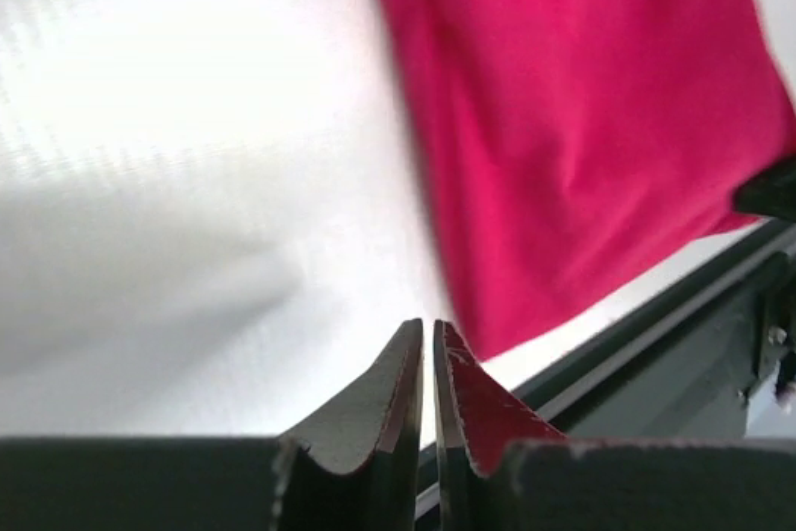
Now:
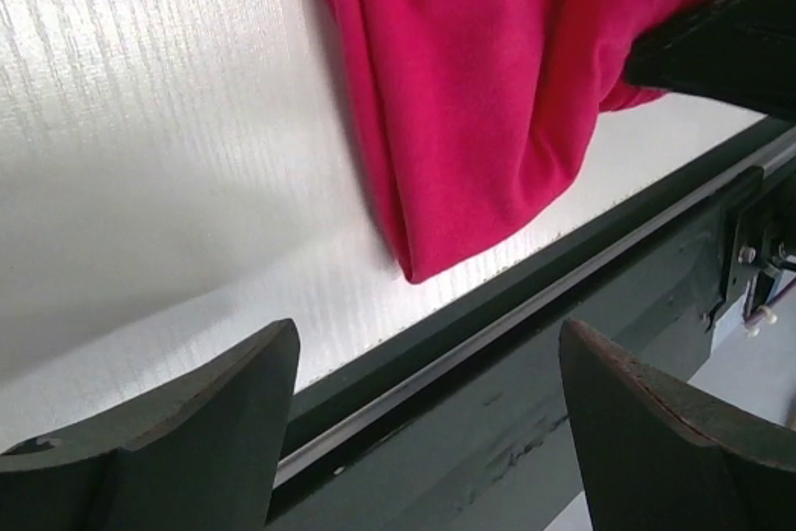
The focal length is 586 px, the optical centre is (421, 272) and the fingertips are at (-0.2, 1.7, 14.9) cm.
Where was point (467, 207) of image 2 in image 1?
[527, 298]
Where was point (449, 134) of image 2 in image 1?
[514, 239]
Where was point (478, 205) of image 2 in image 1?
[536, 297]
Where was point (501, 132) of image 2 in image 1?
[557, 239]
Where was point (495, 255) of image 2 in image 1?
[551, 340]
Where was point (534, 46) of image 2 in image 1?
[587, 172]
